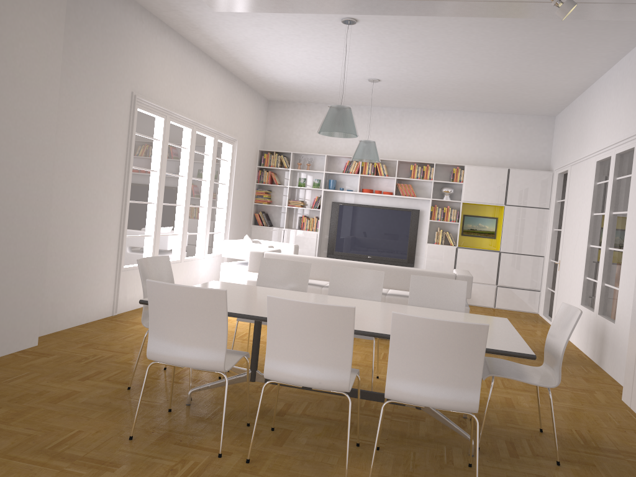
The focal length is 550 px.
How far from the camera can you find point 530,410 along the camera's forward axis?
14.2ft

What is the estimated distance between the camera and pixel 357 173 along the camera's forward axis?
34.0ft

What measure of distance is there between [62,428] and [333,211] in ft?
25.2

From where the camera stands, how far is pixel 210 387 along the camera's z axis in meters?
3.81

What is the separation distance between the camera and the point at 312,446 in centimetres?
327

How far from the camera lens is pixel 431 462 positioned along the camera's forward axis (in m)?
3.21

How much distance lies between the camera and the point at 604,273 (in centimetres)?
629

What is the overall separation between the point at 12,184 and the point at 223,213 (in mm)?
5065

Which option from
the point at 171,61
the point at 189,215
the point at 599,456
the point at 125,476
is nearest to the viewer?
the point at 125,476

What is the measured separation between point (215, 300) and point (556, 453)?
7.41 ft

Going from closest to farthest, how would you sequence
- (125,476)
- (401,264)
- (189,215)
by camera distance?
(125,476)
(189,215)
(401,264)

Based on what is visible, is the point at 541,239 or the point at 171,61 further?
the point at 541,239

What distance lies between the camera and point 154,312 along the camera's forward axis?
10.2 feet

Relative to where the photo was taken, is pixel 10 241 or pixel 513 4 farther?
pixel 513 4

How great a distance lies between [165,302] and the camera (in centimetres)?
304

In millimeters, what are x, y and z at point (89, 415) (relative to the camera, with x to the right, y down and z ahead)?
(-1410, 1167, 3402)

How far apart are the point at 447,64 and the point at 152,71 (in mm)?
3775

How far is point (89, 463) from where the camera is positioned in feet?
9.21

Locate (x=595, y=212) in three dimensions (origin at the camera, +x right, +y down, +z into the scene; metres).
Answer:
(3.51, -0.18, 6.98)

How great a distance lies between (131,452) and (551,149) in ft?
29.6

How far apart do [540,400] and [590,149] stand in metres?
4.09

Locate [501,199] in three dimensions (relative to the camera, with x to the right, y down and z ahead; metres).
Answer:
(3.22, -0.49, 9.68)

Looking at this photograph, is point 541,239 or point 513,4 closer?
point 513,4
